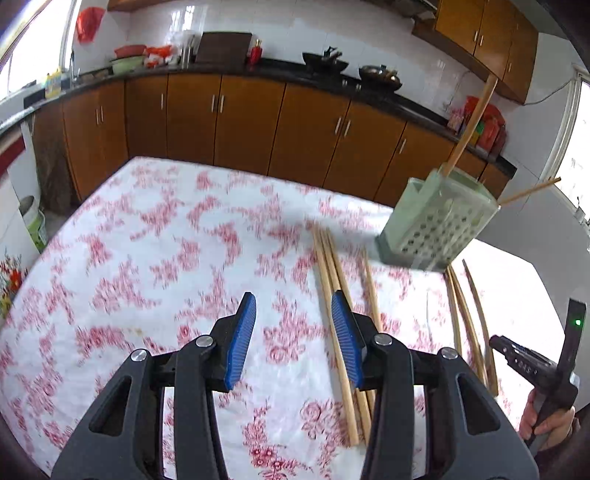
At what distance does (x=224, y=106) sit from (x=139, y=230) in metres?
1.220

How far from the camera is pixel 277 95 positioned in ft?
3.598

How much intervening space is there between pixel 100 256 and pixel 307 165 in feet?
4.433

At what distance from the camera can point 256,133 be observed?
4.142 ft

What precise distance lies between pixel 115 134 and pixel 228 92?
87.7cm

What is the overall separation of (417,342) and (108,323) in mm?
313

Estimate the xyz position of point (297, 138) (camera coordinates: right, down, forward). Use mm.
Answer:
(19, -611, 1278)

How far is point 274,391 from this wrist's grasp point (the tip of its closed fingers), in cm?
8.9

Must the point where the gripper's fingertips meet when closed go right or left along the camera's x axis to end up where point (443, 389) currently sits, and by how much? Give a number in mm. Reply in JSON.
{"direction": "right", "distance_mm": 48}

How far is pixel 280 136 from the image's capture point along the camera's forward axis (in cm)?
127.3

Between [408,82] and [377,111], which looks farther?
[408,82]

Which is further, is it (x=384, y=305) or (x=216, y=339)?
(x=384, y=305)

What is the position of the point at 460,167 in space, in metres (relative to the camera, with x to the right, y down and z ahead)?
(1.200, -0.526, 1.265)

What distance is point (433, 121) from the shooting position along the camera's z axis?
1.516 metres

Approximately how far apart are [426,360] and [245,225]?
249 mm

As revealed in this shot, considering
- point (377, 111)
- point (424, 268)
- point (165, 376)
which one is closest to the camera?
point (165, 376)

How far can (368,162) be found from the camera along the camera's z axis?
53.21 inches

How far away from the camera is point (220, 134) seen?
1.268 metres

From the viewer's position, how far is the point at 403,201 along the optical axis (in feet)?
0.854

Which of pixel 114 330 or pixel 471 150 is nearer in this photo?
pixel 114 330

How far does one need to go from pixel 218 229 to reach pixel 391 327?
228 millimetres

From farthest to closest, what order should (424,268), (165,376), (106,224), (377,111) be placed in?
(377,111) → (424,268) → (106,224) → (165,376)

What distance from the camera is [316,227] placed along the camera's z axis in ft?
1.007

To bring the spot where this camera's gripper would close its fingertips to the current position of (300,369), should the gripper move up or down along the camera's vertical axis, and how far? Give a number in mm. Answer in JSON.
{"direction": "down", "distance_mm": 74}

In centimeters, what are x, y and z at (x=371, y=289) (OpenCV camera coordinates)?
(8.8, 5.6, 24.4)

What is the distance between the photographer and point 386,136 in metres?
1.217

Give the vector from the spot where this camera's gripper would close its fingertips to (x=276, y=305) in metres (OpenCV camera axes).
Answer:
(-0.016, 0.027, 0.080)
